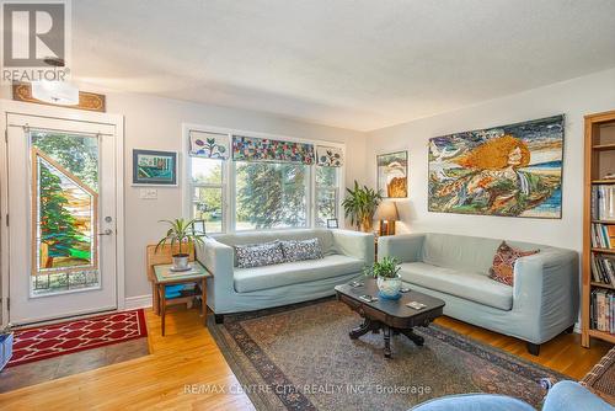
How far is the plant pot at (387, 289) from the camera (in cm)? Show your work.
Edge pixels: (377, 288), (401, 288)
True span ≈ 19.6 cm
Span in the image = 401 − 377 = 24 px
Focal length ≈ 290 px
Distance from the camera = focal length × true span ÷ span in the image = 290 × 19.6 ÷ 24 = 236.8 cm
